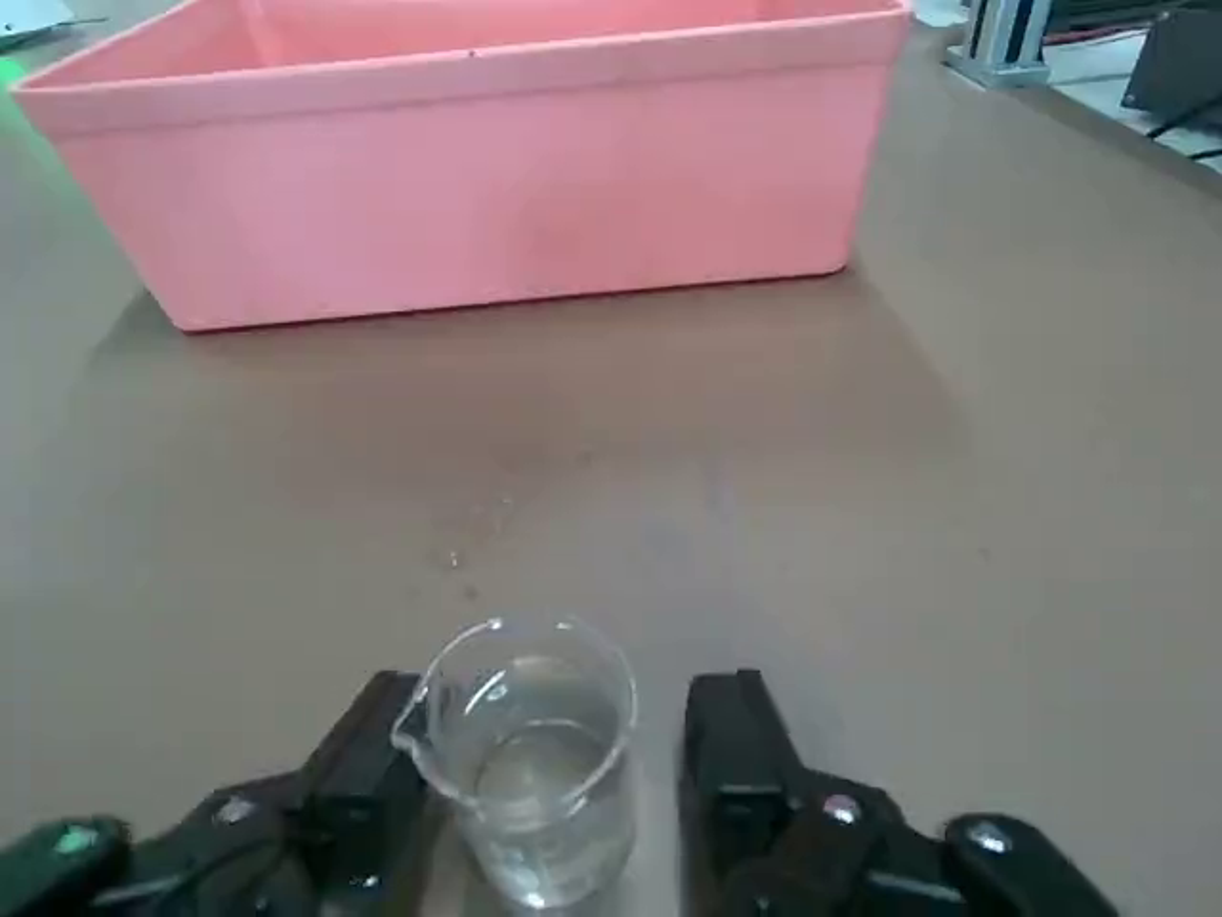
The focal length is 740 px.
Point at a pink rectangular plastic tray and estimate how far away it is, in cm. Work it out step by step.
Location: (294, 161)
Edge pixels: (67, 165), (867, 165)
Apparent span = 867 - 67 = 800 px
True span ≈ 29.9 cm
Distance from the camera = focal length · true span / apparent span = 740 · 29.9 / 800 = 27.7 cm
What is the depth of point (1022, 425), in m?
0.24
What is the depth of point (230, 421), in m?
0.27
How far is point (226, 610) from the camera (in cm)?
20.6
